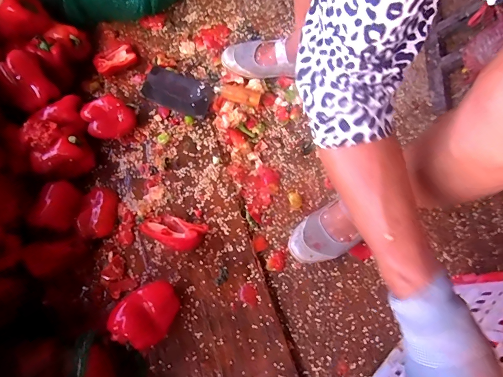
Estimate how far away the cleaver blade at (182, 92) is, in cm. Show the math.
Edge pixels: (144, 80), (209, 105)
Real size ~ 15.1 cm
Apparent size = sqrt((209 - 144)**2 + (105 - 80)**2) = 70 px
Focal length ~ 330 px
Depth = focal length * real size / apparent size = 330 * 15.1 / 70 = 71.2 cm
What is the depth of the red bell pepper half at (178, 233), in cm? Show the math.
Edge pixels: (140, 224), (202, 240)
Real size ~ 11.6 cm
Apparent size = sqrt((202 - 140)**2 + (240 - 224)**2) = 64 px
Depth = focal length * real size / apparent size = 330 * 11.6 / 64 = 59.8 cm
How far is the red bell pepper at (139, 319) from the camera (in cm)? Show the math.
Edge pixels: (114, 339), (176, 294)
Real size ~ 12.9 cm
Apparent size = sqrt((176 - 114)**2 + (339 - 294)**2) = 77 px
Depth = focal length * real size / apparent size = 330 * 12.9 / 77 = 55.3 cm
